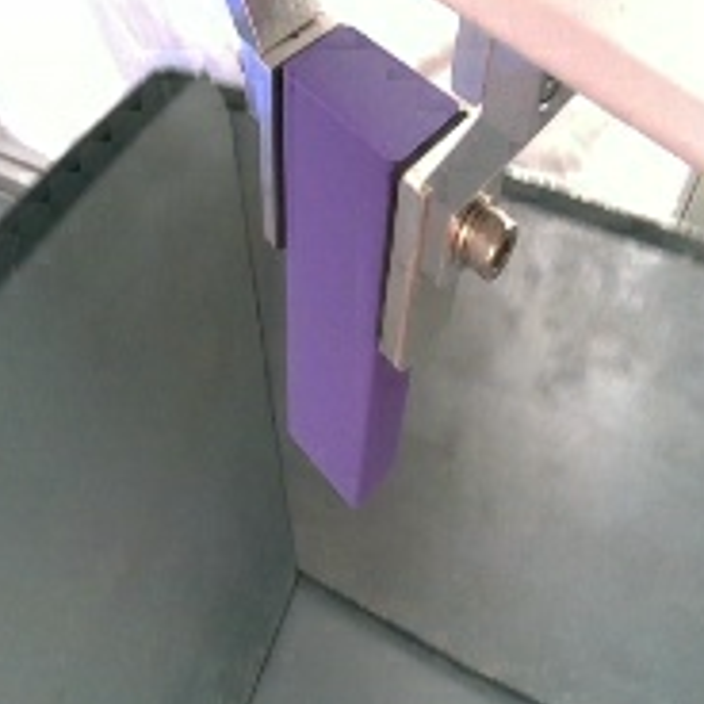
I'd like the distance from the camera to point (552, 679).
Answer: I'd estimate 33.5 cm.
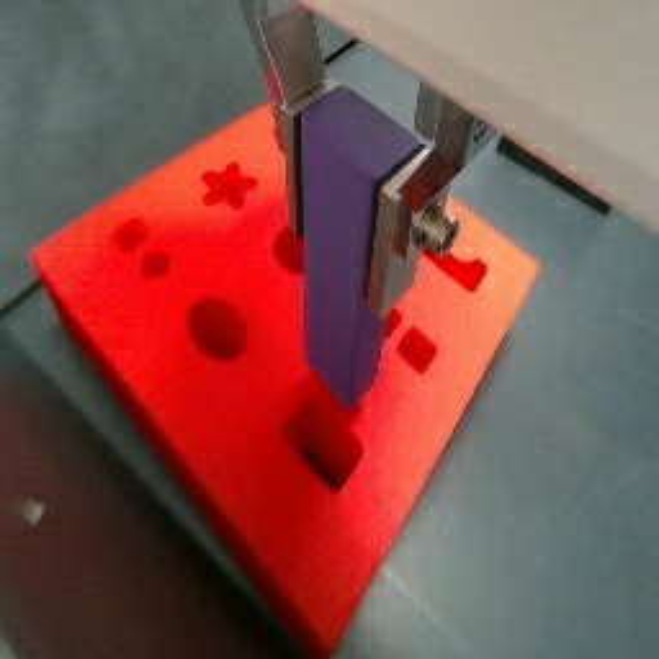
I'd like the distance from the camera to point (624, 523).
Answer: I'd estimate 24.9 cm.
